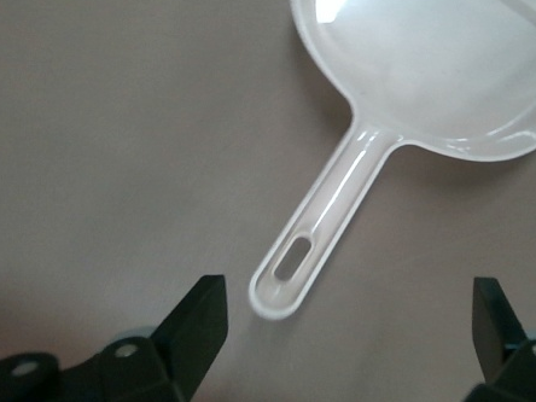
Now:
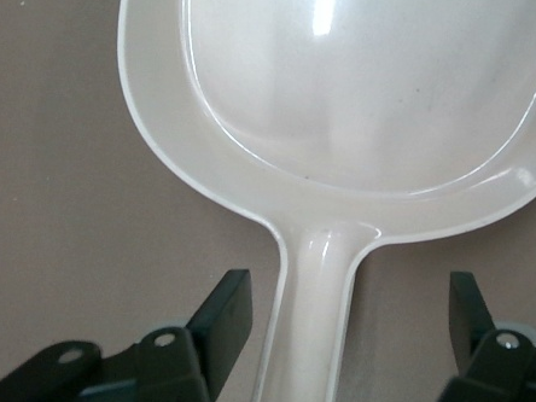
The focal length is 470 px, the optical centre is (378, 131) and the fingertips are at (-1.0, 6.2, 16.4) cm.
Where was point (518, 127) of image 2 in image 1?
[510, 122]
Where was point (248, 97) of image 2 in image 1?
[347, 23]
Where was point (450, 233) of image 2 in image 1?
[450, 155]
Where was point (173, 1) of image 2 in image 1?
out of view
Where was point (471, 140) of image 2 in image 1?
[477, 116]
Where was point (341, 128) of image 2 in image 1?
[398, 72]
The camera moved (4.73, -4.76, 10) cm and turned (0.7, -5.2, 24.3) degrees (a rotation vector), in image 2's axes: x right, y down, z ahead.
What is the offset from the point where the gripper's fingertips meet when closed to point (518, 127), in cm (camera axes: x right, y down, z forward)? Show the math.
Same point in image 1: (510, 122)
Lens distortion: small
Without the rotation = (510, 122) rotated by (-0.7, 5.2, -24.3) degrees = (541, 63)
Shift in y = 63 − 127 = -64 px
Pixels from centre = 63 − 131 = -68 px
Depth = (focal length × move down − pixels from centre × move ahead) ÷ shift = (470 × (-4.76) − (-68) × 10) ÷ (-64) = (-2237.2 − (-680)) ÷ (-64) = -1557.2 ÷ (-64) = 24.3 cm
Right of the camera = (x − centre x) × depth ÷ focal length = (518 − 378) × 24.3 ÷ 470 = 7.2 cm
Down from the camera = (y − centre y) × depth ÷ focal length = (127 − 131) × 24.3 ÷ 470 = -0.2 cm
From the fingertips = (right, down, depth) − fingertips = (7.2, -0.2, 24.3) − (-1.0, 6.2, 16.4) = (8.2, -6.4, 7.9) cm
Would the fingertips close on that exact spot? no
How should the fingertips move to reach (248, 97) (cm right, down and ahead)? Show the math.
Same point in image 1: (347, 23)
Lens distortion: small
Without the rotation = (347, 23) rotated by (-0.7, 5.2, -24.3) degrees = (348, 43)
Shift in x = 348 − 248 = 100 px
Pixels from centre = 348 − 378 = -30 px
Depth = (focal length × move right − pixels from centre × move ahead) ÷ shift = (470 × 4.73 − (-30) × 10) ÷ 100 = (2223.1 − (-300)) ÷ 100 = 2523.1 ÷ 100 = 25.2 cm
Right of the camera = (x − centre x) × depth ÷ focal length = (248 − 378) × 25.2 ÷ 470 = -7.0 cm
Down from the camera = (y − centre y) × depth ÷ focal length = (97 − 131) × 25.2 ÷ 470 = -1.8 cm
From the fingertips = (right, down, depth) − fingertips = (-7.0, -1.8, 25.2) − (-1.0, 6.2, 16.4) = (-6.0, -8.0, 8.8) cm
Would the fingertips close on that exact spot? no
